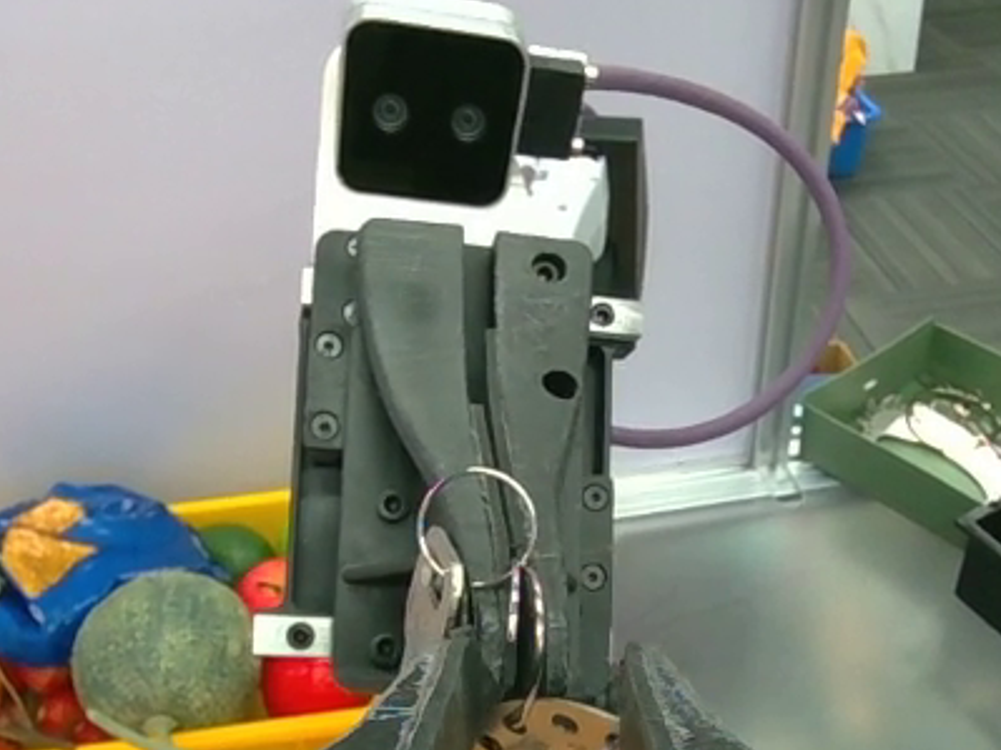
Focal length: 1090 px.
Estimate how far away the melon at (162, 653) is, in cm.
71.7
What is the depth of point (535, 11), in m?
0.693
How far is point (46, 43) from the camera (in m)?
0.654
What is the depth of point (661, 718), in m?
0.116
